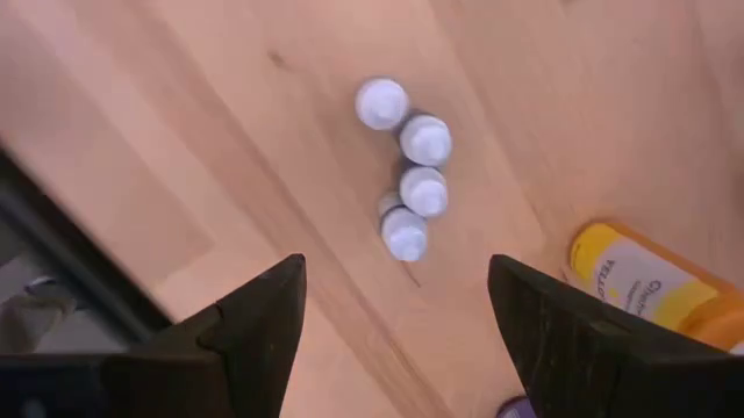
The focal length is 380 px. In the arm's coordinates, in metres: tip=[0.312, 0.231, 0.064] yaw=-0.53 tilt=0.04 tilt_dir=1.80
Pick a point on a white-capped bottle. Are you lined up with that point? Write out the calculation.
White-capped bottle: pixel (403, 225)
Spot straight below the gripper: (400, 227)
Gap right in the picture ≈ 0.001 m
Gap up in the picture ≈ 0.001 m
Picture right, in the arm's axes = (cos(yaw), sin(yaw)) = (cos(-0.53), sin(-0.53)) = (0.863, -0.506)
Picture up, in the arm's axes = (-sin(yaw), cos(yaw)) = (0.506, 0.863)
Move = gap right × picture right + gap up × picture up = 0.001 × (0.863, -0.506) + 0.001 × (0.506, 0.863) = (0.001, 0.000) m
Goal = tip + move = (0.312, 0.231) + (0.001, 0.000) = (0.313, 0.231) m
Length of the move = √(0.001² + 0.000²) = 0.001 m
Lined up (within 0.02 m)? 0.001 < 0.02, so yes
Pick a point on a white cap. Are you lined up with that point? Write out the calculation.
White cap: pixel (380, 94)
Spot straight below the gripper: (400, 227)
Gap right in the picture ≈ -0.009 m
Gap up in the picture ≈ 0.048 m
Picture right, in the arm's axes = (cos(yaw), sin(yaw)) = (cos(-0.53), sin(-0.53)) = (0.863, -0.506)
Picture up, in the arm's axes = (-sin(yaw), cos(yaw)) = (0.506, 0.863)
Move = gap right × picture right + gap up × picture up = -0.009 × (0.863, -0.506) + 0.048 × (0.506, 0.863) = (0.017, 0.046) m
Goal = tip + move = (0.312, 0.231) + (0.017, 0.046) = (0.329, 0.277) m
Length of the move = √(0.017² + 0.046²) = 0.049 m
Lined up (within 0.02 m)? 0.049 ≥ 0.02, so no
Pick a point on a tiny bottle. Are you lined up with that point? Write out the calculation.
Tiny bottle: pixel (422, 180)
Spot straight below the gripper: (400, 227)
Gap right in the picture ≈ 0.007 m
Gap up in the picture ≈ 0.019 m
Picture right, in the arm's axes = (cos(yaw), sin(yaw)) = (cos(-0.53), sin(-0.53)) = (0.863, -0.506)
Picture up, in the arm's axes = (-sin(yaw), cos(yaw)) = (0.506, 0.863)
Move = gap right × picture right + gap up × picture up = 0.007 × (0.863, -0.506) + 0.019 × (0.506, 0.863) = (0.016, 0.013) m
Goal = tip + move = (0.312, 0.231) + (0.016, 0.013) = (0.328, 0.244) m
Length of the move = √(0.016² + 0.013²) = 0.021 m
Lined up (within 0.02 m)? 0.021 ≥ 0.02, so no
